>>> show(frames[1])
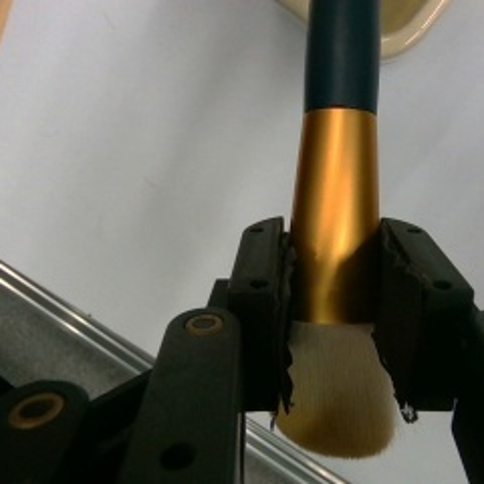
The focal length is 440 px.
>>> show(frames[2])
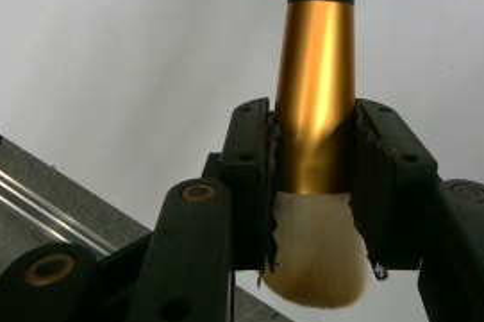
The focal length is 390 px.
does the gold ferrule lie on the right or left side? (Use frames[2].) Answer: Right.
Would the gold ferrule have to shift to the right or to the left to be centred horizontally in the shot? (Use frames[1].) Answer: Left.
